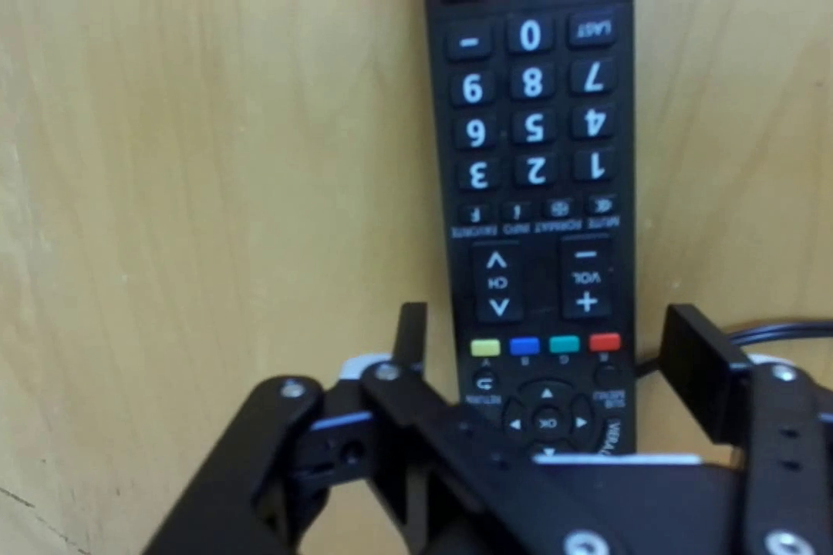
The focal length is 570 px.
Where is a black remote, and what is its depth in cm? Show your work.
Position in the image: (532, 56)
Opposite edges: (445, 228), (633, 226)
Span in the image = sqrt((633 - 445)**2 + (228 - 226)**2) = 188 px
Physical span ~ 4.8 cm
Distance = focal length * physical span / span in the image = 570 * 4.8 / 188 = 14.6 cm
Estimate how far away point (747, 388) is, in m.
0.117
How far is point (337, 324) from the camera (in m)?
0.190
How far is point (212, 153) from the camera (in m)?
0.177
